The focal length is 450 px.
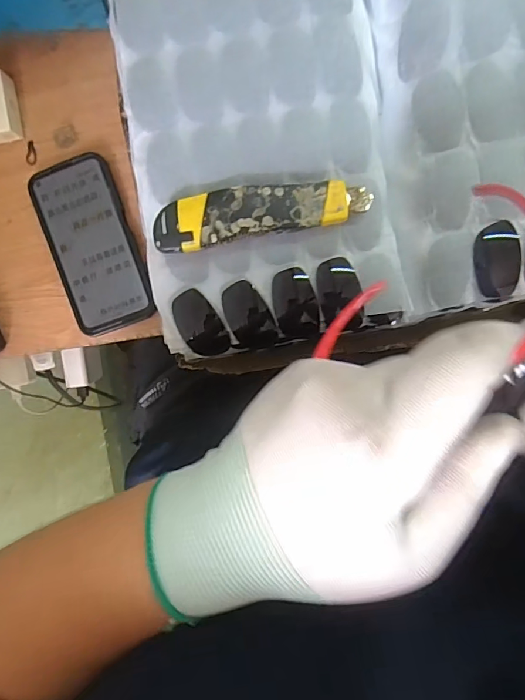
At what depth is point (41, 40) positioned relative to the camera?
0.450 metres

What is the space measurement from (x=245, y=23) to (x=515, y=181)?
232 millimetres

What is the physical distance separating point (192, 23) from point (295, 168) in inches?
5.19

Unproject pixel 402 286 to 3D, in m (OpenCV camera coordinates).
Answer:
(0.109, -0.050, 0.355)

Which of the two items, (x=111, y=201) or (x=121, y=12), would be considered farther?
(x=111, y=201)

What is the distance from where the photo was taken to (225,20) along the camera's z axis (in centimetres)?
34.5

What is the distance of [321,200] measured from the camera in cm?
33.1

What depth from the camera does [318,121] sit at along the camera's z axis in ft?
1.140

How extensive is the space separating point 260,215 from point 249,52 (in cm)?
12.7

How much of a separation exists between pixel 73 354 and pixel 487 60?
0.494 metres

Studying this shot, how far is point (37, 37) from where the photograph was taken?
1.474ft

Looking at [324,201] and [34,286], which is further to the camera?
[34,286]

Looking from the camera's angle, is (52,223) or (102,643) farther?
(52,223)

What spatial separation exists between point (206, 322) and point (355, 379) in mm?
245

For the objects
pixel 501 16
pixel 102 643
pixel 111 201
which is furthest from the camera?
pixel 111 201

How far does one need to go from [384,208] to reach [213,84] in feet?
0.529

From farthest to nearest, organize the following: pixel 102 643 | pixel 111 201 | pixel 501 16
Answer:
pixel 111 201 > pixel 501 16 > pixel 102 643

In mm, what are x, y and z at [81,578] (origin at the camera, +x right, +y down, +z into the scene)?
(-88, 111, 215)

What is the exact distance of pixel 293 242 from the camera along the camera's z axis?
0.348 metres

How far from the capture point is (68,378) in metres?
0.554

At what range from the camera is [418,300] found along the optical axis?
36.1cm

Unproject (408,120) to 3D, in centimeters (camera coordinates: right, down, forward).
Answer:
(11.0, -17.3, 34.8)

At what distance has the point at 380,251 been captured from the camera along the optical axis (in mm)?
353
